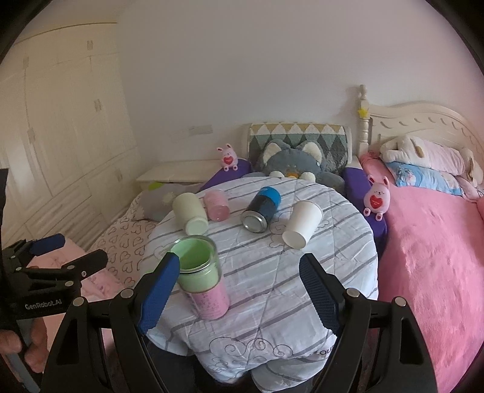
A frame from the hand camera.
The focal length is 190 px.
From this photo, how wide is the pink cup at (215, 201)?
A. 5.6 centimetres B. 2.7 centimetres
A. 5.6 centimetres
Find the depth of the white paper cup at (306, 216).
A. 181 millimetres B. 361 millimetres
B. 361 millimetres
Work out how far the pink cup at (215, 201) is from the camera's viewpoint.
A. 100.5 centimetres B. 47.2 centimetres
B. 47.2 centimetres
